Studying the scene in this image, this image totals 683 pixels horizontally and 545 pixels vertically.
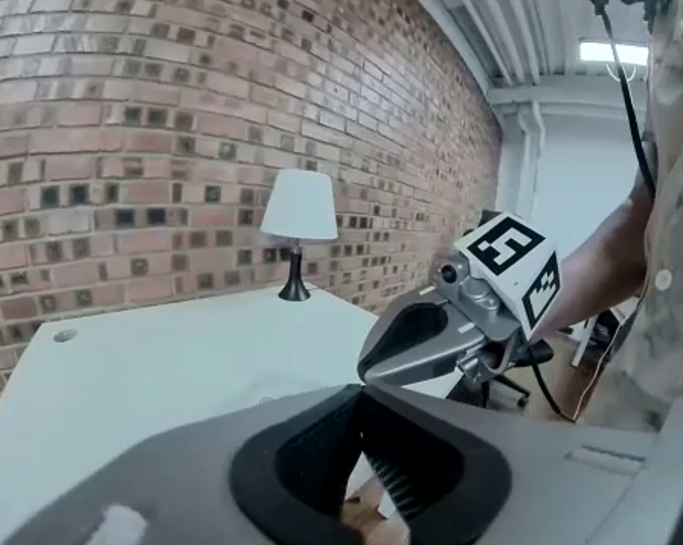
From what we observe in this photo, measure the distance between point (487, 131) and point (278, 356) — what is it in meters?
2.594

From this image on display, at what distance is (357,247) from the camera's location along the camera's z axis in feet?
3.167

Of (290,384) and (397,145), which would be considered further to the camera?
(397,145)

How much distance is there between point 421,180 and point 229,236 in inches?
40.77

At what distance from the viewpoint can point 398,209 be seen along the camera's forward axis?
1.096 meters

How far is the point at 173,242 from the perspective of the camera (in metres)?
0.506

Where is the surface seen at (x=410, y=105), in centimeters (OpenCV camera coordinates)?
(33.6, -84.1, 96.8)

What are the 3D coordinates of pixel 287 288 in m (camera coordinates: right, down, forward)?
(-0.157, 0.046, 0.655)

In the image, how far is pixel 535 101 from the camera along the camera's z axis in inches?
54.23

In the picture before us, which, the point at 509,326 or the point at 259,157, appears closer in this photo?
the point at 509,326

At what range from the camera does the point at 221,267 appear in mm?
609

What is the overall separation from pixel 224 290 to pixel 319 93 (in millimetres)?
699

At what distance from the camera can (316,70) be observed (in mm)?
618

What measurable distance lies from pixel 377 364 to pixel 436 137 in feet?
4.771

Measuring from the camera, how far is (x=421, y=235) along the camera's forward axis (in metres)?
1.311

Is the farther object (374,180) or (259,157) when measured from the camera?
(374,180)

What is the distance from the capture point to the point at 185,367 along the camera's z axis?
0.324 meters

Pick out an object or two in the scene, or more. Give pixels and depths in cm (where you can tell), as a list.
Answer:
- brick wall (95, 119)
- table lamp (296, 223): 54.1 cm
